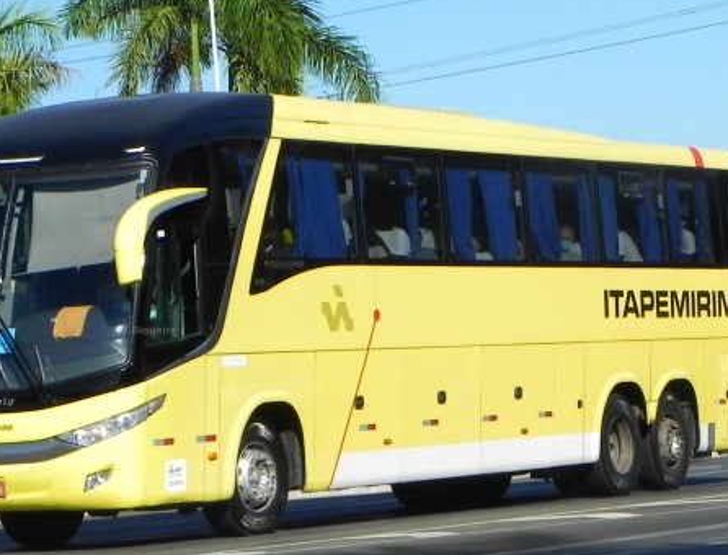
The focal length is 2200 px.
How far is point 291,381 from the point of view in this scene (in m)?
20.0

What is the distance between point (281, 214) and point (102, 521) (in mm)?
6822

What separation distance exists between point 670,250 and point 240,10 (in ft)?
61.2

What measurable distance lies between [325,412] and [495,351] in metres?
3.00

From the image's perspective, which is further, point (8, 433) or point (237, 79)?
point (237, 79)

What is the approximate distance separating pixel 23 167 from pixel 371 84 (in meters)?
25.0

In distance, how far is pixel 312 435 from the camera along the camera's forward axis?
66.4 feet

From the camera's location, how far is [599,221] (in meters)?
24.6

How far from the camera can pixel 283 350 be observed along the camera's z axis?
65.2ft

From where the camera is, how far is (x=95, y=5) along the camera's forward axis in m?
42.1

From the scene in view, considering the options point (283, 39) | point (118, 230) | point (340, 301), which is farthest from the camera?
point (283, 39)

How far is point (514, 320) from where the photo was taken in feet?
75.7

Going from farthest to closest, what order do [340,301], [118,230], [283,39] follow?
[283,39] > [340,301] > [118,230]

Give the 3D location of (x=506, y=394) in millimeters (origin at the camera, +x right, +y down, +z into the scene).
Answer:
(1485, 1214, 23003)

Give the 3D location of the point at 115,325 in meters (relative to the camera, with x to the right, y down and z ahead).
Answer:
(-2.04, 0.40, 18.06)

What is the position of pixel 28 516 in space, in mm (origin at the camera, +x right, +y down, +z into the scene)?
(-3064, 2185, 20100)

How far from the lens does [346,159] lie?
2087 centimetres

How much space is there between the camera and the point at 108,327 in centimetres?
1806

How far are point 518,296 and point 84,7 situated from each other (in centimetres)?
2089

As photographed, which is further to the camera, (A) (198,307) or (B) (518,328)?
(B) (518,328)

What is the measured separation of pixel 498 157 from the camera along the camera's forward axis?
23166 mm

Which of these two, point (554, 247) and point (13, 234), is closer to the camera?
point (13, 234)

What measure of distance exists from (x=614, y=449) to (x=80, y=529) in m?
6.09
